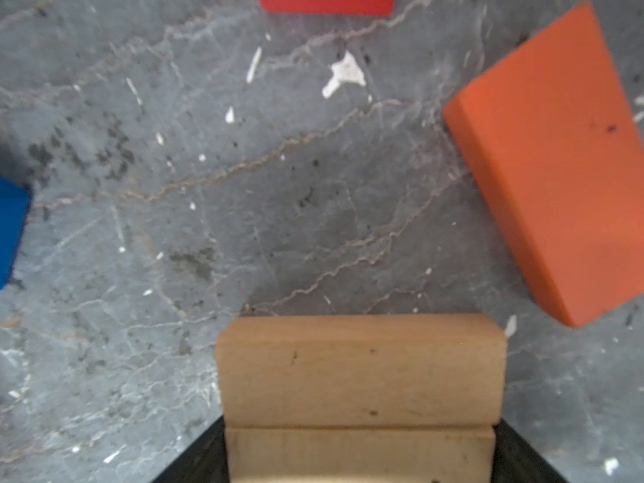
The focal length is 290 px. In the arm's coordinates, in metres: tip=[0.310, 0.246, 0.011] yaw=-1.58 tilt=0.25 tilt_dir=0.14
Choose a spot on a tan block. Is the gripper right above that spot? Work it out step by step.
Tan block: pixel (360, 465)
Where the gripper would land: (357, 429)
Gap right in the picture: about 0.002 m
Gap up in the picture: about 0.002 m
Picture right, in the arm's axes = (cos(yaw), sin(yaw)) = (cos(-1.58), sin(-1.58)) = (-0.009, -1.000)
Picture up, in the arm's axes = (-sin(yaw), cos(yaw)) = (1.000, -0.009)
Move = gap right * picture right + gap up * picture up = 0.002 * (-0.009, -1.000) + 0.002 * (1.000, -0.009) = (0.002, -0.002) m
Goal = tip + move = (0.310, 0.246) + (0.002, -0.002) = (0.312, 0.244) m
Distance to move = sqrt(0.002^2 + (-0.002)^2) = 0.003 m
Lined up (within 0.02 m)? 0.003 < 0.02, so yes
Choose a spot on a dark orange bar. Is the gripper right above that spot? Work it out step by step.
Dark orange bar: pixel (562, 167)
Where the gripper would land: (357, 429)
Gap right in the picture: about 0.045 m
Gap up in the picture: about 0.074 m
Picture right, in the arm's axes = (cos(yaw), sin(yaw)) = (cos(-1.58), sin(-1.58)) = (-0.009, -1.000)
Picture up, in the arm's axes = (-sin(yaw), cos(yaw)) = (1.000, -0.009)
Move = gap right * picture right + gap up * picture up = 0.045 * (-0.009, -1.000) + 0.074 * (1.000, -0.009) = (0.074, -0.046) m
Goal = tip + move = (0.310, 0.246) + (0.074, -0.046) = (0.384, 0.200) m
Distance to move = sqrt(0.074^2 + (-0.046)^2) = 0.087 m
Lined up (within 0.02 m)? 0.087 >= 0.02, so no
